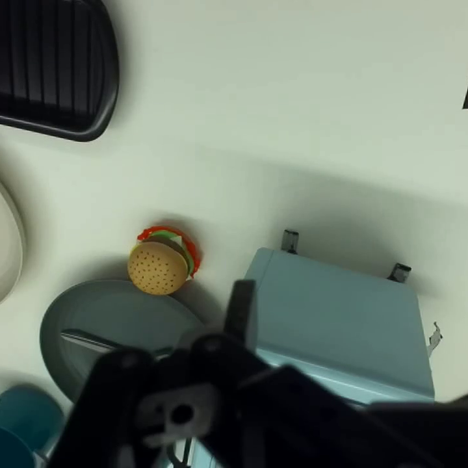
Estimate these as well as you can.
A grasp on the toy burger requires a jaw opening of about 8.0 centimetres.
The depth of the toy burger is 52.8 centimetres.
